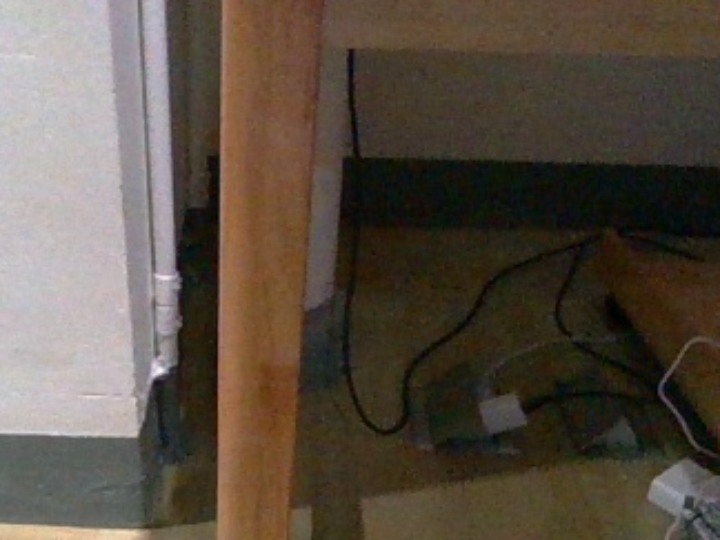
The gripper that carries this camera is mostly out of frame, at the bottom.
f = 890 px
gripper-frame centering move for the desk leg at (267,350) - 0.3 centimeters right, then 14.7 centimeters down
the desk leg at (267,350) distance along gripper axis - 28.5 centimeters
